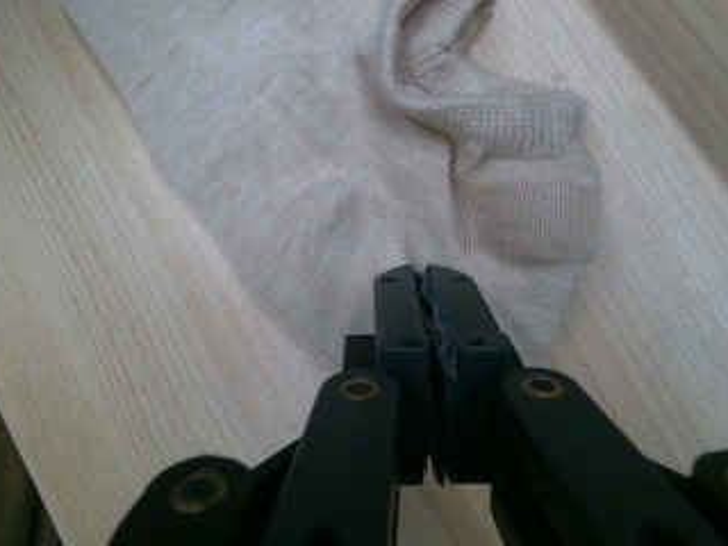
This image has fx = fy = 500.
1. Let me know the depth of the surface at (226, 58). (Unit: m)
0.125 m from the camera.
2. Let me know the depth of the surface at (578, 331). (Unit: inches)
I'd estimate 4.3 in.
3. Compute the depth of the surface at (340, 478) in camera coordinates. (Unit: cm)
Maybe 5.1 cm.
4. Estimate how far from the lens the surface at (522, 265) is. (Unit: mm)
It's 111 mm away.
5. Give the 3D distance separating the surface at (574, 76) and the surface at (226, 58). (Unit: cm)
Just about 8.5 cm.
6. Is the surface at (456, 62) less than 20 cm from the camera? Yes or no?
Yes
